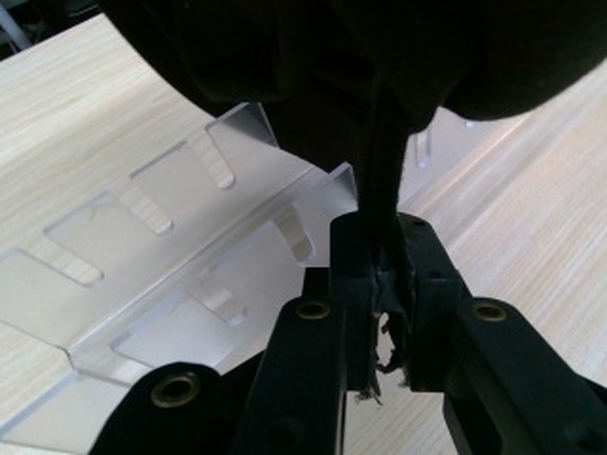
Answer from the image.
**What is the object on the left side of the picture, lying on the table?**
A clear plastic rack with slots

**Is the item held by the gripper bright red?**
No, the held item is black.

**how far away is the spot at (255, 179) from the camera in this shot
Measure in inches. Just the number.**
9.1

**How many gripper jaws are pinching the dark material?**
Two gripper jaws are pinching it.

